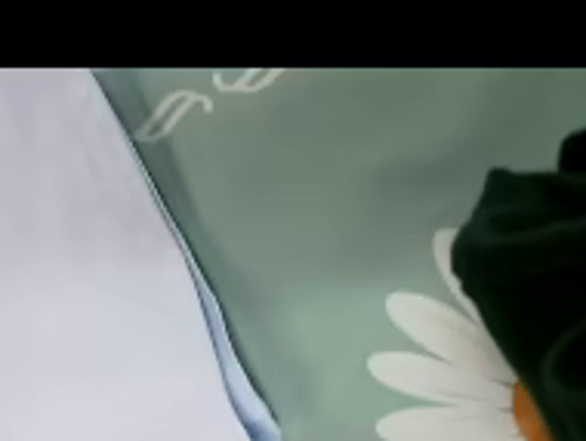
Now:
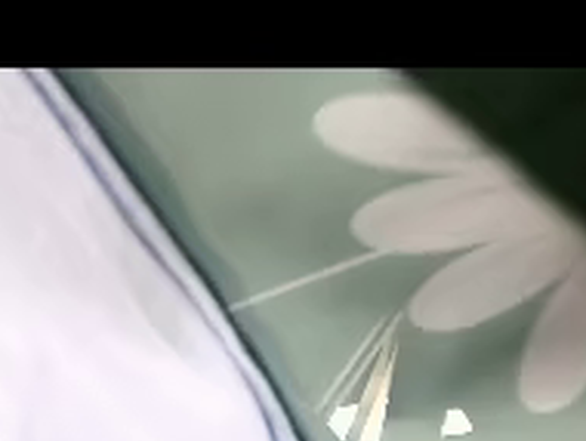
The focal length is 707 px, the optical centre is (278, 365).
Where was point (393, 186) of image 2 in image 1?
[401, 393]
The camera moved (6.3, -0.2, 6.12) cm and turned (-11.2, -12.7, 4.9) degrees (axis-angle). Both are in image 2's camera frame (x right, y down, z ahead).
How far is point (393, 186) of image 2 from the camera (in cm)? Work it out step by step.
Match in image 1: (401, 393)
Lens distortion: small
Corrected for the turn = (401, 393) rotated by (11.2, 12.7, -4.9) degrees = (571, 232)
Shift in x = 571 - 393 = 178 px
Pixels from centre = 571 - 278 = 293 px
Depth = (focal length * move right - pixels from centre * move ahead) / shift = (707 * 6.3 - 293 * 6.12) / 178 = (4454.1 - 1793.16) / 178 = 2660.94 / 178 = 14.9 cm
